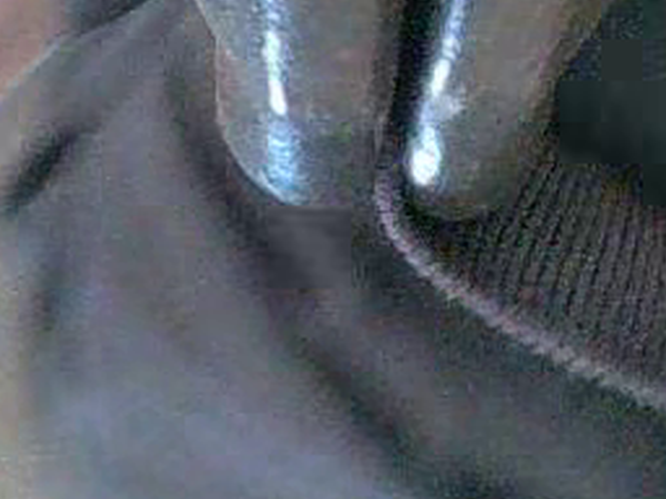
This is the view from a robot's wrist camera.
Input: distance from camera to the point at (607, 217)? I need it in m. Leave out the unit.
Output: 0.082
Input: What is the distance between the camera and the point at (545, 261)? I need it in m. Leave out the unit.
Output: 0.078
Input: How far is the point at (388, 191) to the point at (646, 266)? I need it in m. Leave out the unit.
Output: 0.022
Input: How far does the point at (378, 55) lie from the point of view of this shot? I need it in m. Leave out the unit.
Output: 0.060
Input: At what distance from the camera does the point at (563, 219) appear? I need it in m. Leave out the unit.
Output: 0.081
